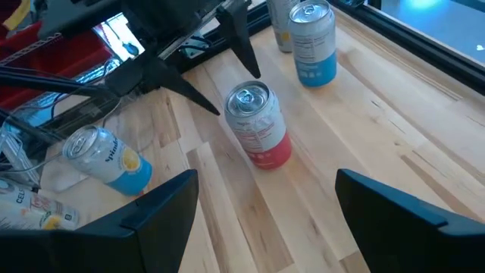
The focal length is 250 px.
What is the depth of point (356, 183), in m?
0.089
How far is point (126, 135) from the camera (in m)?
0.504
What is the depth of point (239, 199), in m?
0.346
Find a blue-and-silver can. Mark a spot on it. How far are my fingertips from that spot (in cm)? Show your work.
Where the fingertips would meet: pixel (271, 179), depth ≈ 10.9 cm
Blue-and-silver can: pixel (311, 42), depth ≈ 33.9 cm
Forward = object depth - fingertip depth = 33.9 - 10.9 = 23.0 cm
Right of the fingertips ≈ 7.8 cm
Down from the fingertips ≈ -15.0 cm
Straight-line distance = √(forward² + right² + down²) = √(23.0² + 7.8² + (-15.0)²) = 28.5 cm
